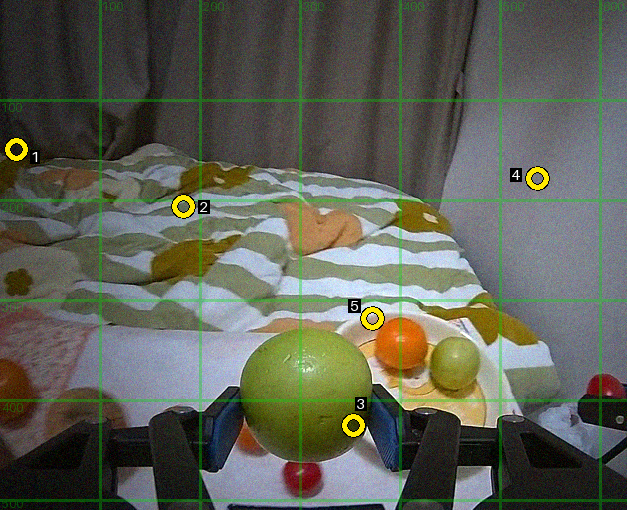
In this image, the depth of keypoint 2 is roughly 40.4 inches.
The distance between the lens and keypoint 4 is 36.5 inches.
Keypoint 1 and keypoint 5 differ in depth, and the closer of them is keypoint 5.
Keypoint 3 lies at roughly 4.9 inches from the camera.
